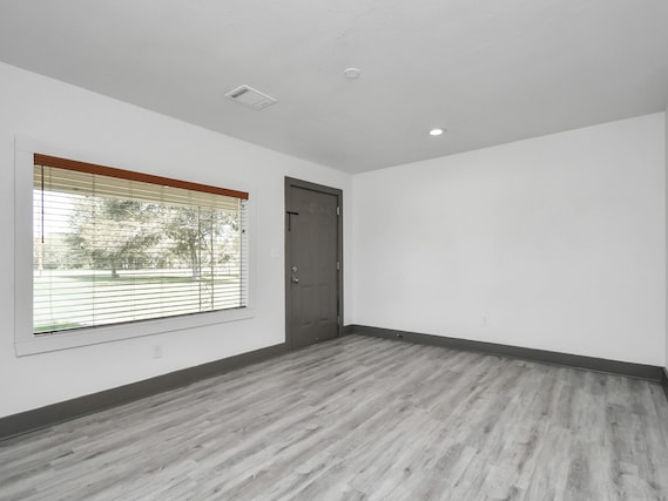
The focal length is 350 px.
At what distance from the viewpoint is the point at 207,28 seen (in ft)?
7.17

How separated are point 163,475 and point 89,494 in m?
0.35

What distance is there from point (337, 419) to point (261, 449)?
657mm

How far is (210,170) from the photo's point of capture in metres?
3.92

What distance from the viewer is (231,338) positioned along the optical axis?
13.3 ft

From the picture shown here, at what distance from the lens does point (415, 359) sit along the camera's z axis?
4.30 meters

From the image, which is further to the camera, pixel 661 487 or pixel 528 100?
pixel 528 100

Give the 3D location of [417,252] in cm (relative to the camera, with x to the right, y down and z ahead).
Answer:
(125, 4, 516)

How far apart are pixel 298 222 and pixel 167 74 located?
102 inches

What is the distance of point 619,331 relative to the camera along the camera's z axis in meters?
3.57

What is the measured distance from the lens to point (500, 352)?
171 inches

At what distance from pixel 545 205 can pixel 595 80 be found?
1602 millimetres

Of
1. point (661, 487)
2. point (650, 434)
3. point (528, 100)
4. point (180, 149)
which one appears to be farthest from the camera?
point (180, 149)

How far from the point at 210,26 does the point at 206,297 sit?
2617 mm

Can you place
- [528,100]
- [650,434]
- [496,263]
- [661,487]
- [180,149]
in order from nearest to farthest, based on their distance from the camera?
[661,487], [650,434], [528,100], [180,149], [496,263]

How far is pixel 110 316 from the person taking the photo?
3154mm

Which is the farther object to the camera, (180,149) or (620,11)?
(180,149)

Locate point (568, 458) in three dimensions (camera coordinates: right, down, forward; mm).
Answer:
(1481, 1309, 2154)

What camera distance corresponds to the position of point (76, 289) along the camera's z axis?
2.95 m

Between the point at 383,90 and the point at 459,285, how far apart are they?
113 inches

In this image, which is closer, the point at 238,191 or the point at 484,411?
the point at 484,411

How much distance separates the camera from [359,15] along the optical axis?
6.66 feet

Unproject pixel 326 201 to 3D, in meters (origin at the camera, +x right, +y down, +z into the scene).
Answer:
(-0.10, -0.77, 5.48)
